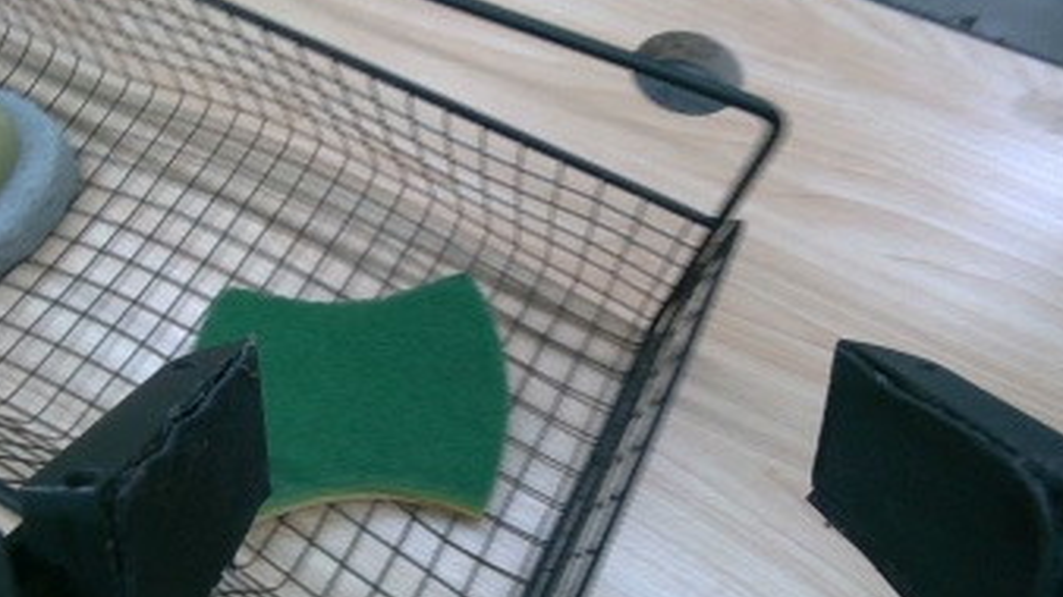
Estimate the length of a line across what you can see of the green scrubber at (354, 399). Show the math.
Real size: about 6.2 cm
Edge pixels: (349, 302), (359, 497)
Size in the image = sqrt((359 - 349)^2 + (497 - 302)^2) = 195 px
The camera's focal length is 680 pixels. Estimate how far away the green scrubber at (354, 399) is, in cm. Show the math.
Distance from the camera = focal length * real size / size in the image = 680 * 6.2 / 195 = 21.6 cm
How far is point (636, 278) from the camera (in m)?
0.257
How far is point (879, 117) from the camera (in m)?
0.292
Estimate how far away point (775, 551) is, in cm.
21.8
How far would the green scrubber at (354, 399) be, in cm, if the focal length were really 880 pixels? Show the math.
Distance from the camera = focal length * real size / size in the image = 880 * 6.2 / 195 = 28.0 cm
